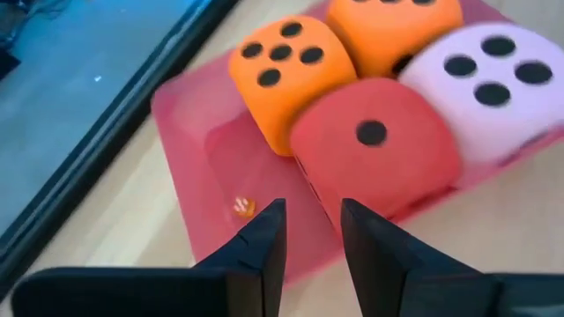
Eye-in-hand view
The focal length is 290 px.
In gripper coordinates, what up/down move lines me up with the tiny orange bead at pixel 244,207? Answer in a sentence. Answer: Move 2.7 inches down.
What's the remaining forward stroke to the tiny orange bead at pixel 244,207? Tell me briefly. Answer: 4.9 inches.
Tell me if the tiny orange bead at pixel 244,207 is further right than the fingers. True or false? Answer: false
